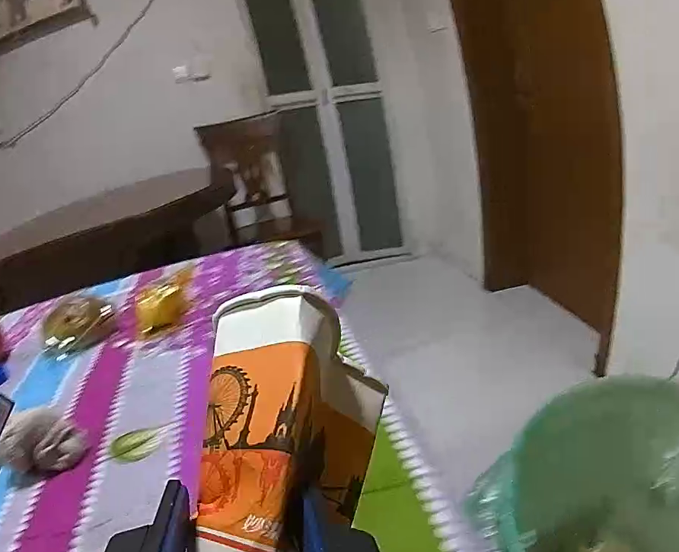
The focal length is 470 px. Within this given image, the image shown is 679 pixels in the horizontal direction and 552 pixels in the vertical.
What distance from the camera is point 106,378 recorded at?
0.393m

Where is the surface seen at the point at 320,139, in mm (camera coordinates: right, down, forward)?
(-84, -768, 2564)

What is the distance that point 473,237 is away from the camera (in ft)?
7.789

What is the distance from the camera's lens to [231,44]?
7.249ft

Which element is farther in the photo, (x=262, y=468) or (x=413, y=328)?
(x=413, y=328)

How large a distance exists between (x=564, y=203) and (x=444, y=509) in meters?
1.970

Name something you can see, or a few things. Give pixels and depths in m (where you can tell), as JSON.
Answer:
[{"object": "grey wad", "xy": [42, 441], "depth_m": 0.267}, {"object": "green-lined trash bin", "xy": [647, 517]}]

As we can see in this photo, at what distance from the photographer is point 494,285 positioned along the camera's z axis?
2310 mm

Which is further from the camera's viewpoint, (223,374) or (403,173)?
(403,173)

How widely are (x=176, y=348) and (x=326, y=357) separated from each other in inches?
13.78

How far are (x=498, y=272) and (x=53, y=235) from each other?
197.3 centimetres

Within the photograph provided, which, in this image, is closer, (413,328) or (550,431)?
(550,431)

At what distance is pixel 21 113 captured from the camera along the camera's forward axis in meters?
1.967

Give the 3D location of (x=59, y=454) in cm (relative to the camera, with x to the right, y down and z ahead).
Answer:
(-19.8, 12.3, 27.2)

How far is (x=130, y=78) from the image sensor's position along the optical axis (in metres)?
2.104

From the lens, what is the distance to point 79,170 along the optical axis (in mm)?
2159

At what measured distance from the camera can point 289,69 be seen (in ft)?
7.835

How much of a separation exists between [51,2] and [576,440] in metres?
2.702
